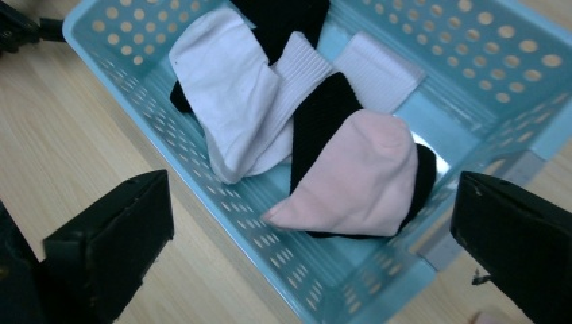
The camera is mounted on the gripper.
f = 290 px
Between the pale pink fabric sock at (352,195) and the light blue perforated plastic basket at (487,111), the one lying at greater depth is the light blue perforated plastic basket.
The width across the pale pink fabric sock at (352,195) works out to 95 mm.
